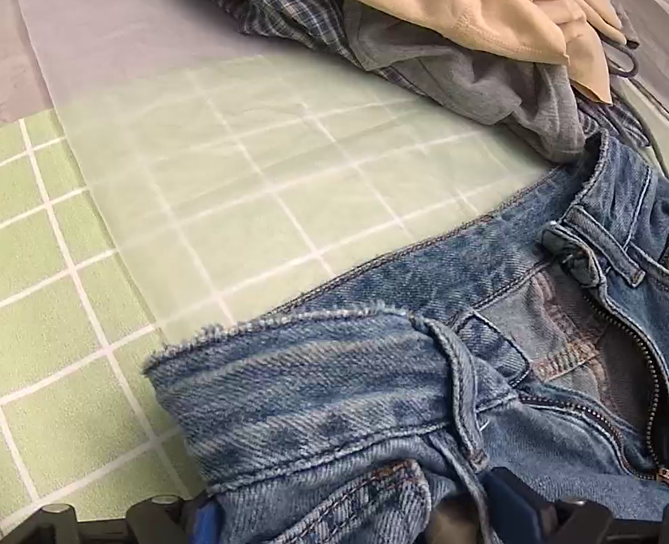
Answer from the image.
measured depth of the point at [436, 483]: 5 in
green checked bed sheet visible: YES
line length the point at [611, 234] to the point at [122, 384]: 10 in
